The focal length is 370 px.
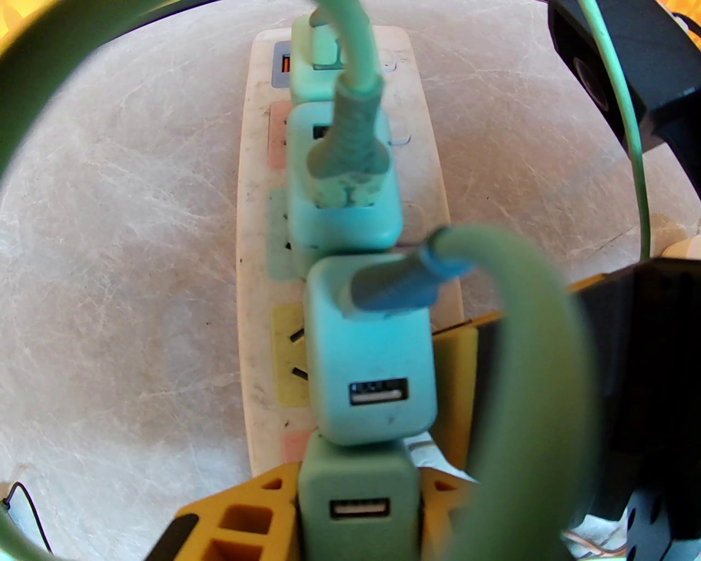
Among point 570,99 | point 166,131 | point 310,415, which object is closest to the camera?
point 310,415

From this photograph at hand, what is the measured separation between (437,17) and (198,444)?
287mm

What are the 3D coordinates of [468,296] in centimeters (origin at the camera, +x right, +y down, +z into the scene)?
(5.2, 0.2, 15.6)

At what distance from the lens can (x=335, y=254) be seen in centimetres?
7.9

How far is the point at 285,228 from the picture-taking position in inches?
4.79

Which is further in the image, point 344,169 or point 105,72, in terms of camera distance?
point 105,72

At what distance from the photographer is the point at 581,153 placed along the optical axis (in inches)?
6.94

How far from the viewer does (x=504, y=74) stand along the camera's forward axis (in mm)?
183

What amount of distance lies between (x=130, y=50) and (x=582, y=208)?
12.14 inches

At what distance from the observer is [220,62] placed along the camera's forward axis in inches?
6.75

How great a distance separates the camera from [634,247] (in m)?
0.17

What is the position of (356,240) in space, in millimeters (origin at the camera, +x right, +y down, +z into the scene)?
(1, -11, 78)

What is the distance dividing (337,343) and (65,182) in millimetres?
195

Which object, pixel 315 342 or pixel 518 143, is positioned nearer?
pixel 315 342

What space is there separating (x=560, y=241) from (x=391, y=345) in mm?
139

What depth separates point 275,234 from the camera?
122 millimetres

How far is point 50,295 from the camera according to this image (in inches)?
5.62

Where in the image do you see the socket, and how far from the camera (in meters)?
[254,262], 0.120 meters
